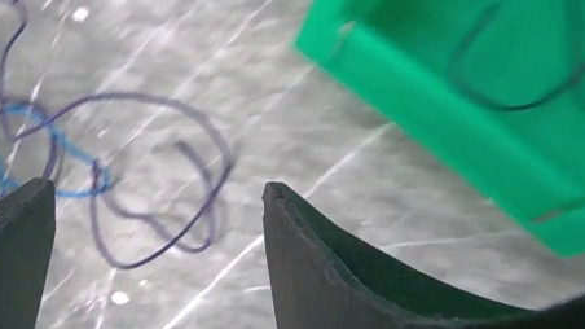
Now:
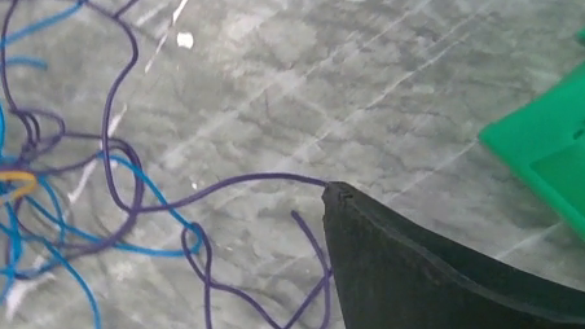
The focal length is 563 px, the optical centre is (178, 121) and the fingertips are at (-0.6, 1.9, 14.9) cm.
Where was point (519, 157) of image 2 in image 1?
[322, 57]
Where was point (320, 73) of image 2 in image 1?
[186, 23]
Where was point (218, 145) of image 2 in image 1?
[116, 96]
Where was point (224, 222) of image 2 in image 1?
[128, 160]
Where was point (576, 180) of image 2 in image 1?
[369, 71]
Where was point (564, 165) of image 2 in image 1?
[354, 57]
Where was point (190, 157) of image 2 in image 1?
[96, 109]
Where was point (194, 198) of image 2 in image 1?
[103, 144]
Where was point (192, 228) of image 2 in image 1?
[103, 169]
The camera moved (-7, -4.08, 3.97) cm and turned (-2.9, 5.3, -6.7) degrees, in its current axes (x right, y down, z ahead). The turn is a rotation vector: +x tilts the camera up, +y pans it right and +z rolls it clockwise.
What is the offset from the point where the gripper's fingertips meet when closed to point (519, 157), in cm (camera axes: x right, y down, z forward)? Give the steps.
In image 1: (322, 57)
Lens distortion: small
Without the rotation = (322, 57) rotated by (2.9, -5.3, 6.7) degrees = (276, 44)
Parallax in x = 276 - 519 = -243 px
Pixels from centre = 276 - 178 = 98 px
Depth = (focal length * move right - pixels from centre * move ahead) / parallax = (563 * (-7) - 98 * 3.97) / (-243) = (-3941 - 389.06) / (-243) = -4330.06 / (-243) = 17.8 cm
Right of the camera = (x - centre x) * depth / focal length = (519 - 178) * 17.8 / 563 = 10.8 cm
Down from the camera = (y - centre y) * depth / focal length = (157 - 121) * 17.8 / 563 = 1.1 cm
From the fingertips = (right, down, depth) - fingertips = (10.8, 1.1, 17.8) - (-0.6, 1.9, 14.9) = (11.4, -0.8, 2.9) cm
Between the fingers? no
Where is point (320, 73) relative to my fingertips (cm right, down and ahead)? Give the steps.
In image 1: (186, 23)
Lens distortion: small
Without the rotation = (186, 23) rotated by (2.9, -5.3, 6.7) degrees = (147, -8)
Parallax in x = 147 - 320 = -173 px
Pixels from centre = 147 - 178 = -31 px
Depth = (focal length * move right - pixels from centre * move ahead) / parallax = (563 * (-7) - (-31) * 3.97) / (-173) = (-3941 - (-123.07)) / (-173) = -3817.93 / (-173) = 22.1 cm
Right of the camera = (x - centre x) * depth / focal length = (320 - 178) * 22.1 / 563 = 5.6 cm
Down from the camera = (y - centre y) * depth / focal length = (73 - 121) * 22.1 / 563 = -1.9 cm
From the fingertips = (right, down, depth) - fingertips = (5.6, -1.9, 22.1) - (-0.6, 1.9, 14.9) = (6.2, -3.8, 7.2) cm
Between the fingers? no
